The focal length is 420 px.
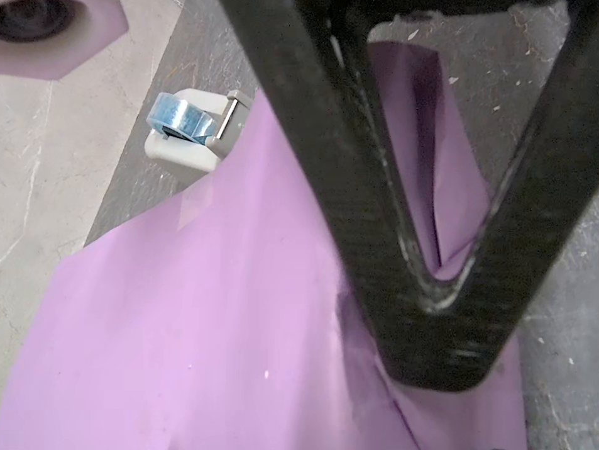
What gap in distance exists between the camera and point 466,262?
6.2 centimetres

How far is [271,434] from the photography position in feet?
0.233

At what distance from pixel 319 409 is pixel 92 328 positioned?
126 millimetres

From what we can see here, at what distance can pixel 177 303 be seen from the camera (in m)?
0.127

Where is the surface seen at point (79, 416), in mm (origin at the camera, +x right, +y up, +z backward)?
(-71, -58, -139)

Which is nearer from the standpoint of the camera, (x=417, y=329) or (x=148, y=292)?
(x=417, y=329)

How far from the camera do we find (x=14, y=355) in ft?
1.564

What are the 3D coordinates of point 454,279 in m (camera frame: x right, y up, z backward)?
(0.025, -0.008, -0.065)

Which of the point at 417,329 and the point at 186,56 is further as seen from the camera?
the point at 186,56

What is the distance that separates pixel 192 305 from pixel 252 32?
81 millimetres

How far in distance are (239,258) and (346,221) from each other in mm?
47

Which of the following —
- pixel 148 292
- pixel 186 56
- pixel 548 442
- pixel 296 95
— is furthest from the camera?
pixel 186 56

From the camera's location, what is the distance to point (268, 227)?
9.6 cm

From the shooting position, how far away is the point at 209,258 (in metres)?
0.124

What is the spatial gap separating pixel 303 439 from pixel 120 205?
46.3cm

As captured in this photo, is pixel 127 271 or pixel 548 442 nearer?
pixel 548 442

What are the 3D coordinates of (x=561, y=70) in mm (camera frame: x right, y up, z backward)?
(31, 17, -48)

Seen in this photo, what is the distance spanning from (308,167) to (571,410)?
0.104m

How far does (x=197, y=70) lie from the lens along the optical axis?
0.495 meters

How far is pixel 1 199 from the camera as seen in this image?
1.643 feet

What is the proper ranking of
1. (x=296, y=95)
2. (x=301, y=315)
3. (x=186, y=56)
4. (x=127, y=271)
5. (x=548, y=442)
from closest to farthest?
(x=296, y=95)
(x=301, y=315)
(x=548, y=442)
(x=127, y=271)
(x=186, y=56)

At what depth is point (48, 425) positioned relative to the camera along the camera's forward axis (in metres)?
0.154

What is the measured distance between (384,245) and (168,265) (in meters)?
0.099
